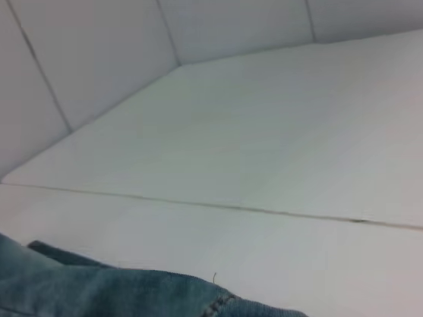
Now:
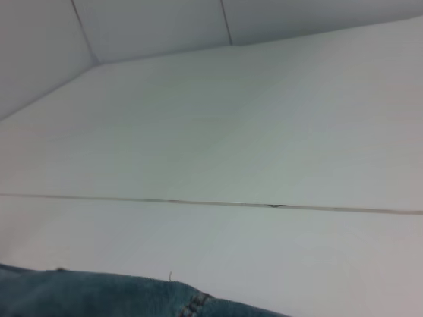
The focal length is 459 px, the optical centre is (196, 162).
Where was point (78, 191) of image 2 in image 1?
[164, 194]
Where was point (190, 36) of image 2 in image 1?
[272, 34]
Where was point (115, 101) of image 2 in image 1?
[196, 102]
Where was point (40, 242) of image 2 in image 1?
[131, 243]
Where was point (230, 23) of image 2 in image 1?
[313, 21]
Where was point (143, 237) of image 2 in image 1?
[226, 246]
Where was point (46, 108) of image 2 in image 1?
[133, 108]
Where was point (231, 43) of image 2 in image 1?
[314, 40]
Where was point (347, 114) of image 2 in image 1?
out of view
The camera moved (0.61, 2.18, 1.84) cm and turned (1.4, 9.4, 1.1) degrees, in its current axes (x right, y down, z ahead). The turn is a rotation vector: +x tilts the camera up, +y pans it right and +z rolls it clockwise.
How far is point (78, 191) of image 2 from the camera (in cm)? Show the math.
In image 1: (164, 194)
Lens distortion: small
Corrected for the turn = (164, 194) rotated by (-1.4, -9.4, -1.1) degrees = (87, 208)
Disparity in y = 208 − 191 = 17 px
Pixels from centre = 208 − 162 = 46 px
Depth = (focal length × move down − pixels from centre × move ahead) ÷ disparity = (459 × 2.18 − 46 × 1.84) ÷ 17 = (1000.62 − 84.64) ÷ 17 = 915.98 ÷ 17 = 53.9 cm
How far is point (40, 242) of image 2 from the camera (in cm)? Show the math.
In image 1: (131, 243)
Lens distortion: small
Corrected for the turn = (131, 243) rotated by (-1.4, -9.4, -1.1) degrees = (53, 260)
Disparity in y = 260 − 242 = 18 px
Pixels from centre = 260 − 162 = 98 px
Depth = (focal length × move down − pixels from centre × move ahead) ÷ disparity = (459 × 2.18 − 98 × 1.84) ÷ 18 = (1000.62 − 180.32) ÷ 18 = 820.3 ÷ 18 = 45.6 cm
